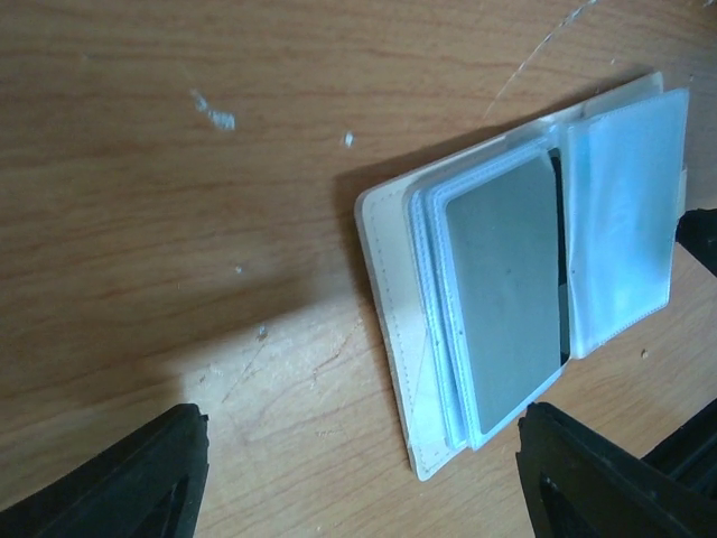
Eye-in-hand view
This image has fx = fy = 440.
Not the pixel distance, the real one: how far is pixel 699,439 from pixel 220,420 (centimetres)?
37.5 centimetres
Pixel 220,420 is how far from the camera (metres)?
0.108 metres
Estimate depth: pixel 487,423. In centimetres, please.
15.2 centimetres
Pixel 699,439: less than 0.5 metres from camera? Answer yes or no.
Yes
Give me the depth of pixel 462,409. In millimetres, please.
145 millimetres
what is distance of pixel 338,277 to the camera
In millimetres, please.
118 millimetres
